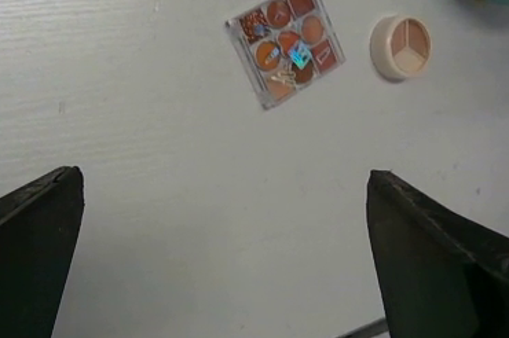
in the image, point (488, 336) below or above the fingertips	below
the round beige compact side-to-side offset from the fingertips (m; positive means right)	0.122
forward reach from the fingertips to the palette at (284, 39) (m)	0.196
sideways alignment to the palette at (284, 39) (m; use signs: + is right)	0.033
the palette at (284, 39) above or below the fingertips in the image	above
